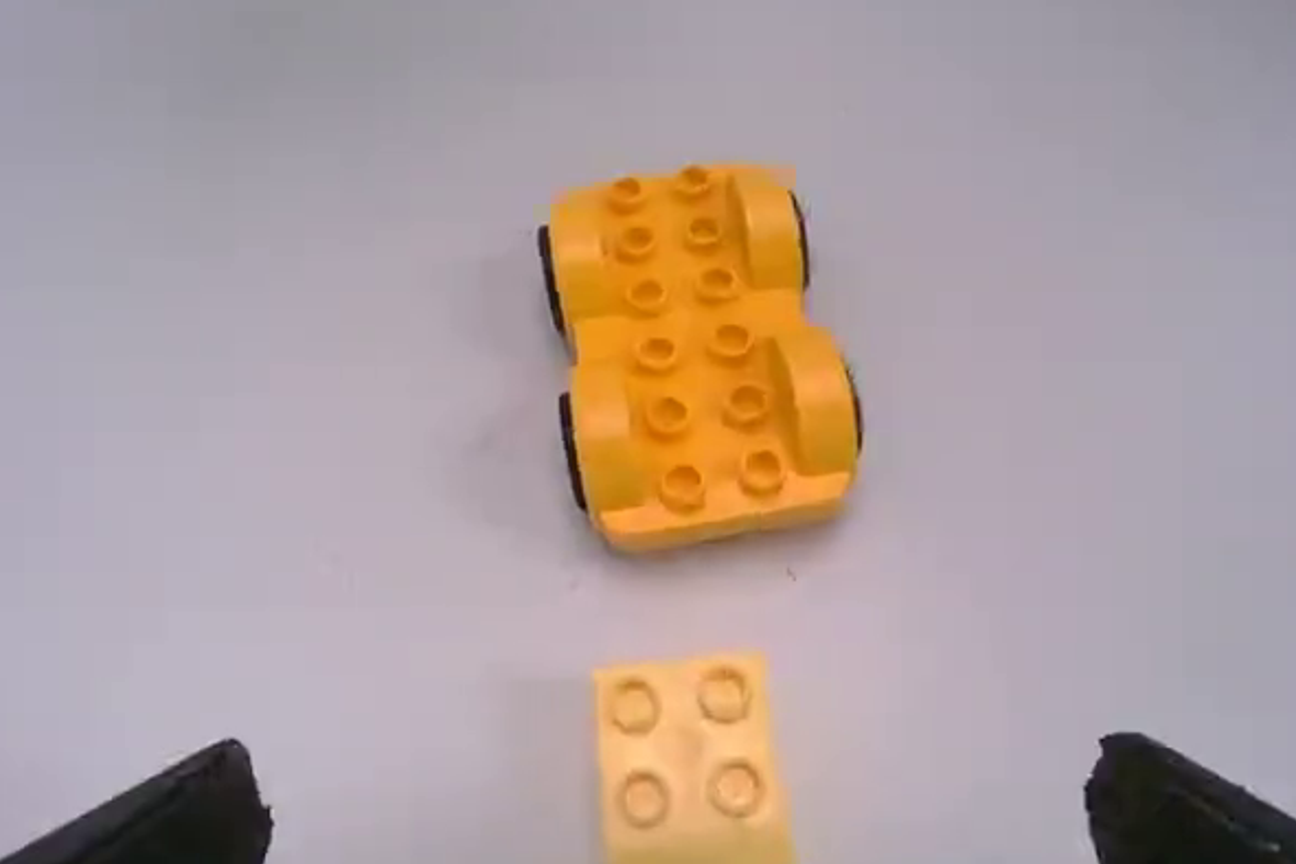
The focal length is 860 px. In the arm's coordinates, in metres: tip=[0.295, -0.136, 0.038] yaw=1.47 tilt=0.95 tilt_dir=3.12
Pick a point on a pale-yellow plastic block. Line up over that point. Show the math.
Pale-yellow plastic block: at (698, 821)
Where the gripper would land: (717, 835)
Offset right in the image: about -0.003 m
Offset up in the image: about 0.002 m
Image right, in the arm's axes = (cos(yaw), sin(yaw)) = (cos(1.47), sin(1.47)) = (0.101, 0.995)
Image up, in the arm's axes = (-sin(yaw), cos(yaw)) = (-0.995, 0.101)
Move = offset right * image right + offset up * image up = -0.003 * (0.101, 0.995) + 0.002 * (-0.995, 0.101) = (-0.002, -0.003) m
Target = tip + move = (0.295, -0.136) + (-0.002, -0.003) = (0.293, -0.139) m
Length of the move = sqrt((-0.002)^2 + (-0.003)^2) = 0.004 m
Already lined up (within 0.02 m)? 0.004 < 0.02, so yes
